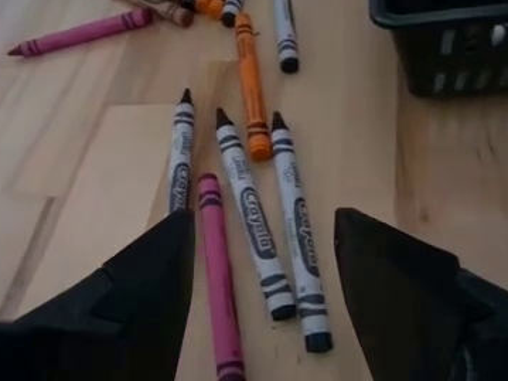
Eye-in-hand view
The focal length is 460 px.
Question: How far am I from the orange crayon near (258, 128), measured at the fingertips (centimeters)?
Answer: Roughly 8.1 centimeters.

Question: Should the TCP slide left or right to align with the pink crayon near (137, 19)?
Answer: Left.

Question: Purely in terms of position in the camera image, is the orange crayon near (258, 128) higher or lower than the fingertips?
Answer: Higher.

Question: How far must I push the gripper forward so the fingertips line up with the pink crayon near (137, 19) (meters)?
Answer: Roughly 0.164 meters.

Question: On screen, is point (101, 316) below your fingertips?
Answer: Yes.

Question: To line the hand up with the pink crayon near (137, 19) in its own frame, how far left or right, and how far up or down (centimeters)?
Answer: Left 6.2 centimeters / up 3.9 centimeters.

